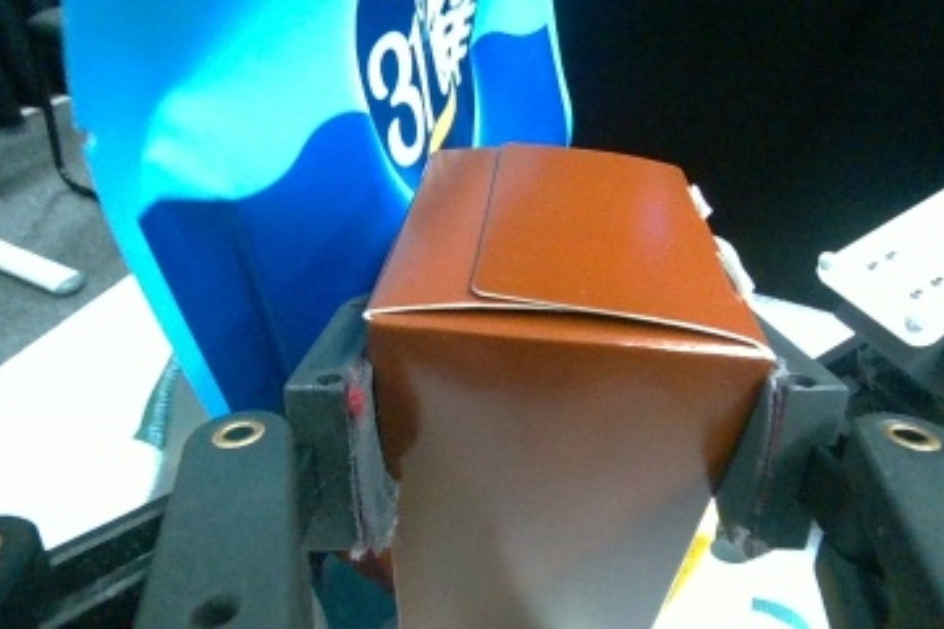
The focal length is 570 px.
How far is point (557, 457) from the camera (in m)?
0.086
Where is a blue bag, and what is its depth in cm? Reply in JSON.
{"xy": [271, 111], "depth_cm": 9.2}
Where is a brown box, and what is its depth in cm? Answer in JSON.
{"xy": [572, 357], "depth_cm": 7.6}
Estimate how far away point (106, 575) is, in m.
0.064
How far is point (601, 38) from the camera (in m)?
0.918
